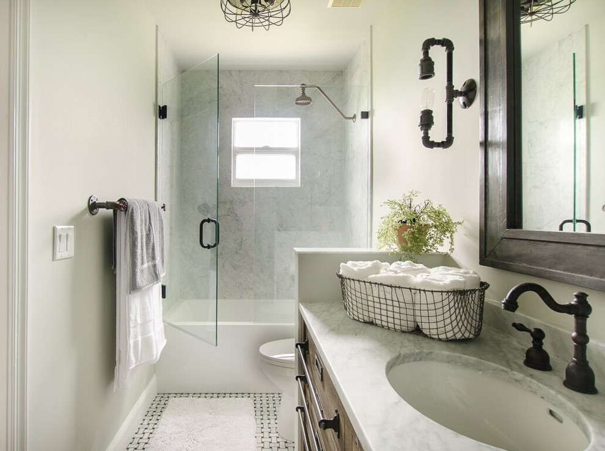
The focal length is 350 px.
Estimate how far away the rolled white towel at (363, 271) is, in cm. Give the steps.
Edge pixels: (339, 268), (388, 266)
Actual span ≈ 15.7 cm
Apparent span = √((388 − 339)² + (268 − 266)²) = 49 px
Depth = focal length × actual span / apparent span = 350 × 15.7 / 49 = 112.1 cm
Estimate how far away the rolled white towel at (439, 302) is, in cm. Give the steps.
Edge pixels: (439, 273), (439, 339)
Actual span ≈ 17.5 cm
Apparent span = 339 − 273 = 66 px
Depth = focal length × actual span / apparent span = 350 × 17.5 / 66 = 92.8 cm
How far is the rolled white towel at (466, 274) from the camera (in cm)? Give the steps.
Edge pixels: (430, 270), (480, 282)
Actual span ≈ 14.2 cm
Apparent span = √((480 − 430)² + (282 − 270)²) = 51 px
Depth = focal length × actual span / apparent span = 350 × 14.2 / 51 = 97.5 cm
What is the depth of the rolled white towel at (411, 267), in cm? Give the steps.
Edge pixels: (390, 265), (429, 271)
Actual span ≈ 12.8 cm
Apparent span = √((429 − 390)² + (271 − 265)²) = 39 px
Depth = focal length × actual span / apparent span = 350 × 12.8 / 39 = 114.9 cm
